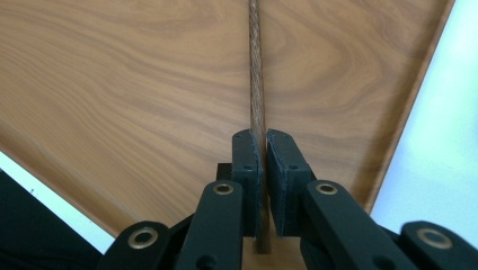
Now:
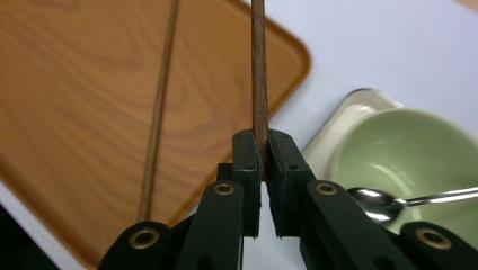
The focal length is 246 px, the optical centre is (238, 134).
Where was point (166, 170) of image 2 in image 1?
[300, 147]
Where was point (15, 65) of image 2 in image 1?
[62, 61]
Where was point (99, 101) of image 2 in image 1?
[173, 76]
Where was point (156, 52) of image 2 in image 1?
out of view
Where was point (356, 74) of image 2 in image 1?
out of view
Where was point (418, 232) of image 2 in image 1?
on the gripper
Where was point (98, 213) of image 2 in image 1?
hidden
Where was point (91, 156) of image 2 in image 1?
[185, 151]
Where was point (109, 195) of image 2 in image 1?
hidden
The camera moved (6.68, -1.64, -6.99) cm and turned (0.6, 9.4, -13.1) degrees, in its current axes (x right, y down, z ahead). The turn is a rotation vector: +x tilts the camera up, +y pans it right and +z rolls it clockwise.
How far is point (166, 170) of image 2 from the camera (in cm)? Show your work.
In image 1: (300, 147)
Lens distortion: small
With the camera's turn undone = (300, 147) rotated by (-0.6, -9.4, 13.1) degrees = (254, 158)
Disparity in x = 254 − 166 = 88 px
Pixels from centre = 254 − 238 = 16 px
Depth = (focal length × move right − pixels from centre × move ahead) ÷ disparity = (246 × 6.68 − 16 × (-6.99)) ÷ 88 = (1643.28 − (-111.84)) ÷ 88 = 1755.12 ÷ 88 = 19.9 cm
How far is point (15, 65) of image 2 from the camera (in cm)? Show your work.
In image 1: (62, 61)
Lens distortion: small
With the camera's turn undone = (62, 61) rotated by (-0.6, -9.4, 13.1) degrees = (19, 6)
Disparity in y = 6 − 65 = -59 px
Pixels from centre = 6 − 134 = -128 px
Depth = (focal length × move down − pixels from centre × move ahead) ÷ disparity = (246 × (-1.64) − (-128) × (-6.99)) ÷ (-59) = (-403.44 − 894.72) ÷ (-59) = -1298.16 ÷ (-59) = 22.0 cm
